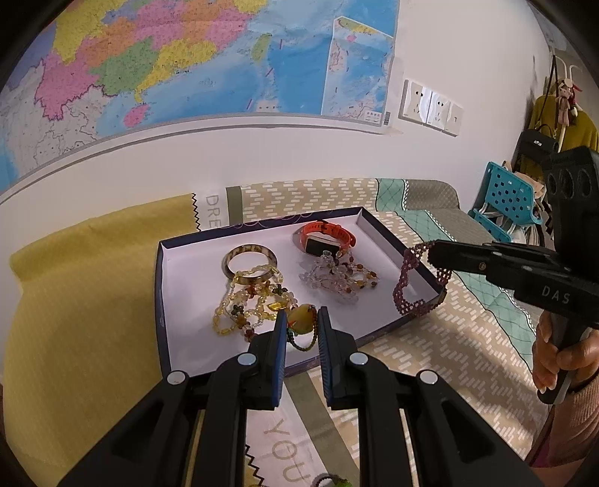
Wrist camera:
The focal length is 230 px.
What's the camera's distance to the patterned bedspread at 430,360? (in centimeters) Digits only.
19.5
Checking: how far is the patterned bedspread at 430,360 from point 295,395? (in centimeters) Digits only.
14.3
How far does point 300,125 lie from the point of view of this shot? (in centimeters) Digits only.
31.6
